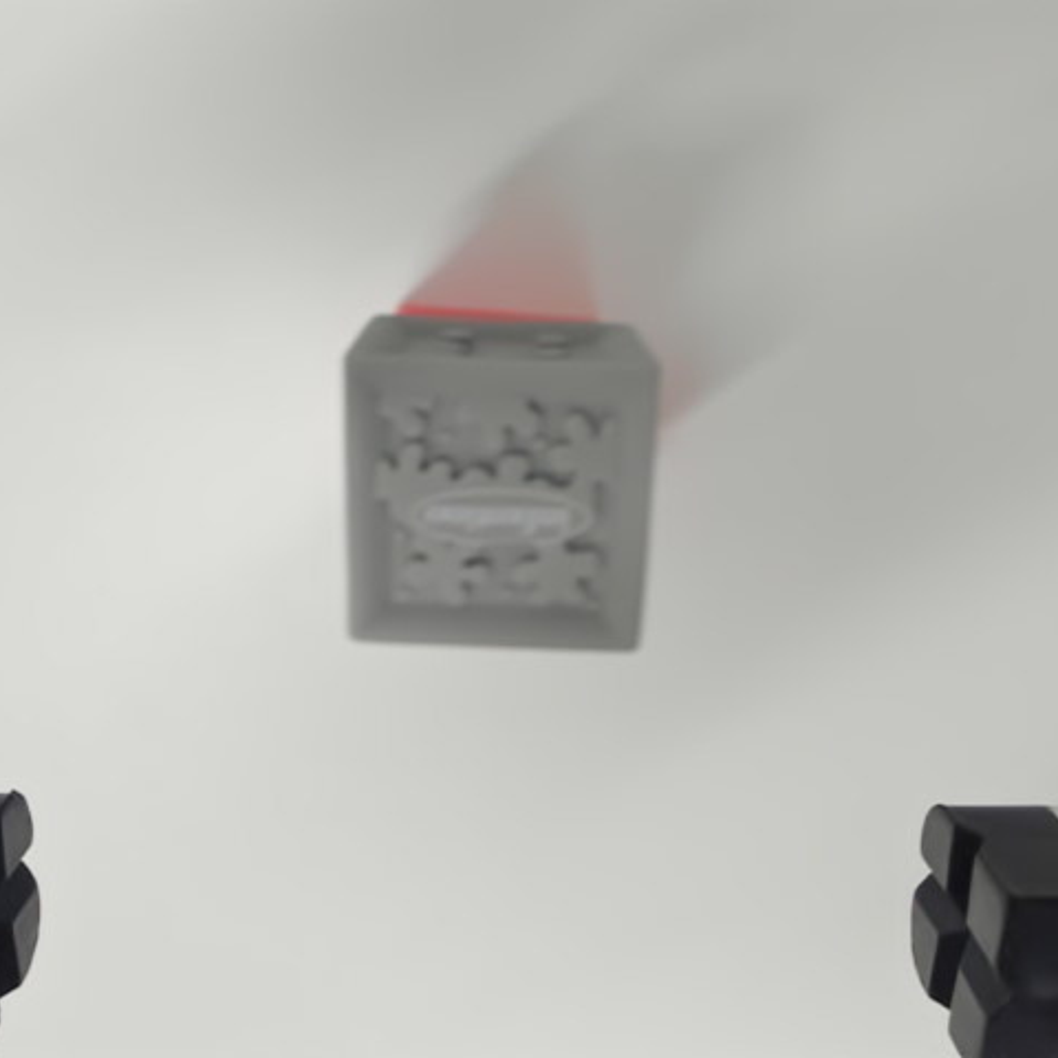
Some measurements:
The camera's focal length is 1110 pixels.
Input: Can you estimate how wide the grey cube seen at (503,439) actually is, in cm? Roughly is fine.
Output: ~5 centimeters.
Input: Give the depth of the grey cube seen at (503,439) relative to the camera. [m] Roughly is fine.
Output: ~0.20 meters.
